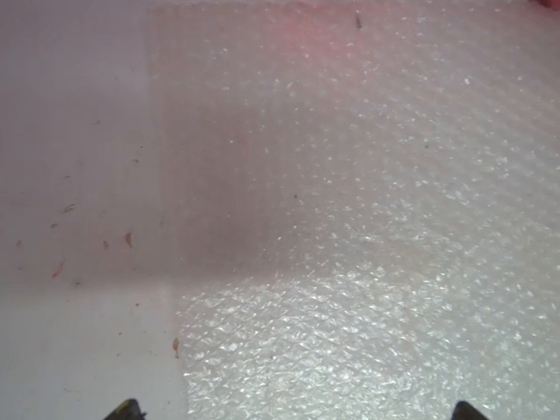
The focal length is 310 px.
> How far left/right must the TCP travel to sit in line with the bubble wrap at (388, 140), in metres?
Right: 0.061 m
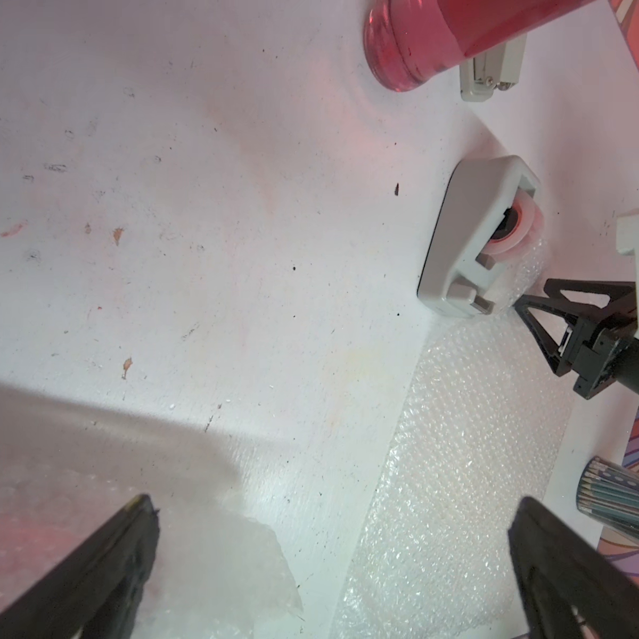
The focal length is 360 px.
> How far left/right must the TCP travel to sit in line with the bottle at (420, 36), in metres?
Right: 0.054 m
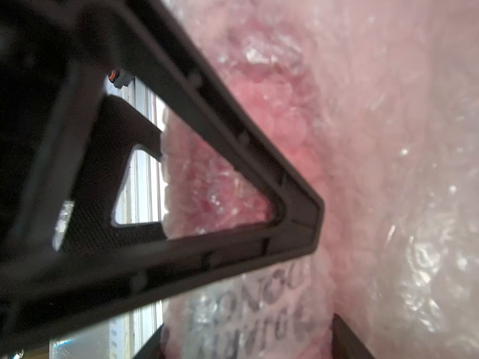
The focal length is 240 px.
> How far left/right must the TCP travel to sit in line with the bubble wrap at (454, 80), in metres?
Right: 0.064 m
